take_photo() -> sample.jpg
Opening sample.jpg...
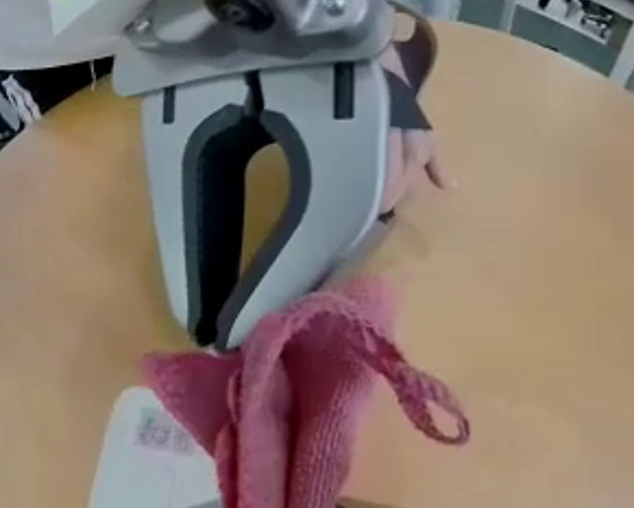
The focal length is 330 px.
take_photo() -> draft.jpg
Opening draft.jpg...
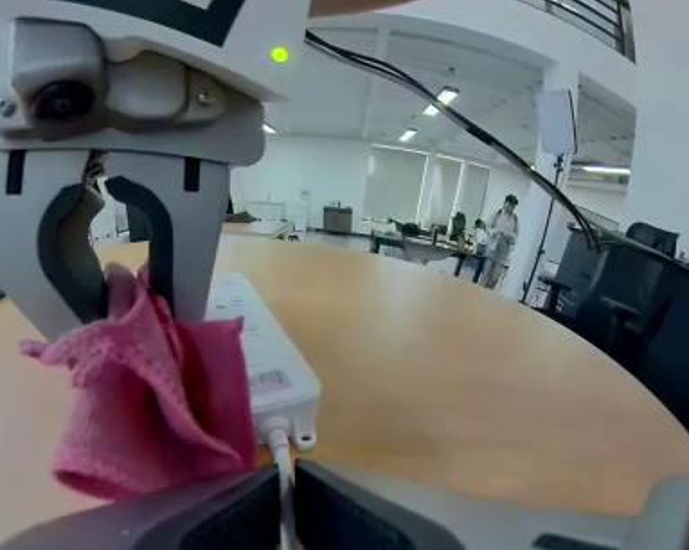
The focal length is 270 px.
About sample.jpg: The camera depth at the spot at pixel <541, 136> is 22 cm.
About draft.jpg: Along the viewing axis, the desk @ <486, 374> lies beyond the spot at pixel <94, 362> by 16 cm.
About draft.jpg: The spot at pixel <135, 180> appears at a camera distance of 10 cm.
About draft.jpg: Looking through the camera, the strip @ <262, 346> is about 15 cm away.
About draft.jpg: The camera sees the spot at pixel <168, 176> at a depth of 10 cm.
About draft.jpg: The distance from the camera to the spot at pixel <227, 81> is 11 cm.
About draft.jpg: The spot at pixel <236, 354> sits 8 cm from the camera.
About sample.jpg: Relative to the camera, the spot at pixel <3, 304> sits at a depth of 19 cm.
